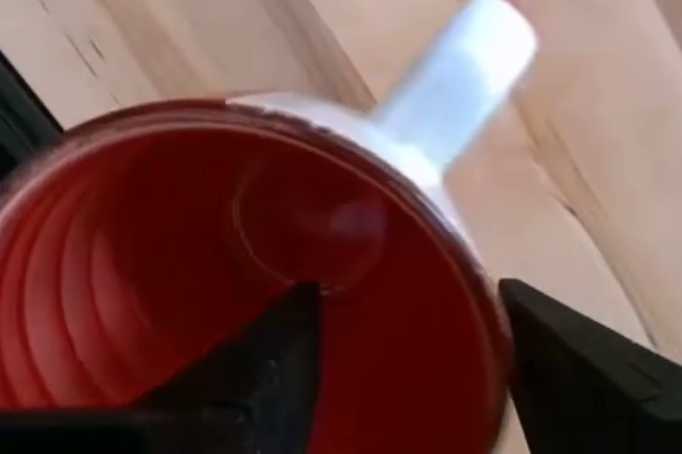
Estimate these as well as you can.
Which side of the red mug at [213, 259], left or right from the camera's view, is nearer to the white handle at [460, 61] for a hand to reach in?
Right
To set a block down between the white handle at [460, 61] and the red mug at [213, 259] in the image, which side of the red mug at [213, 259] should it go on, left or right?
Right
If a point cloud filter discards everything nearer than a cutoff distance, which of the red mug at [213, 259] or the white handle at [460, 61] could survive while the other is cut?
The red mug
If your eyes travel up the frame, which of the white handle at [460, 61] or the red mug at [213, 259] is the final one they meet?
The white handle
